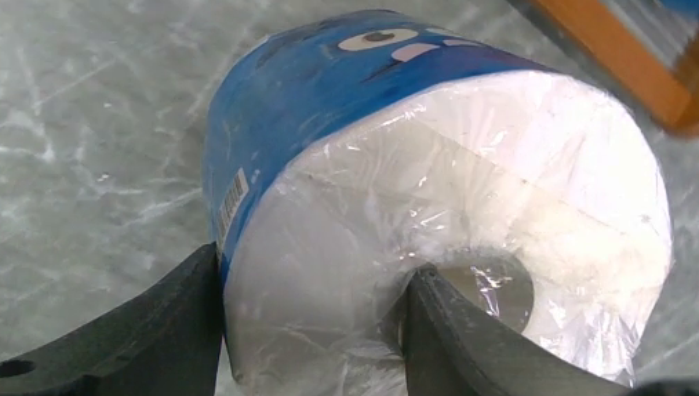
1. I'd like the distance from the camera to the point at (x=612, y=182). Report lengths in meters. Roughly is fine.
0.13 meters.
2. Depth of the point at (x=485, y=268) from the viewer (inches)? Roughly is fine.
5 inches.
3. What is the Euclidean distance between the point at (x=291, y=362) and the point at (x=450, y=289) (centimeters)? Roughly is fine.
4 centimeters.
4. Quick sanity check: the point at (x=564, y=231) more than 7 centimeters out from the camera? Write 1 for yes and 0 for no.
1
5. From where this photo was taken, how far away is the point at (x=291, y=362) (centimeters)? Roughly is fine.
12 centimeters.
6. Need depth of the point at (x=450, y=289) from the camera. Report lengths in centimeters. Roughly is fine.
11 centimeters.
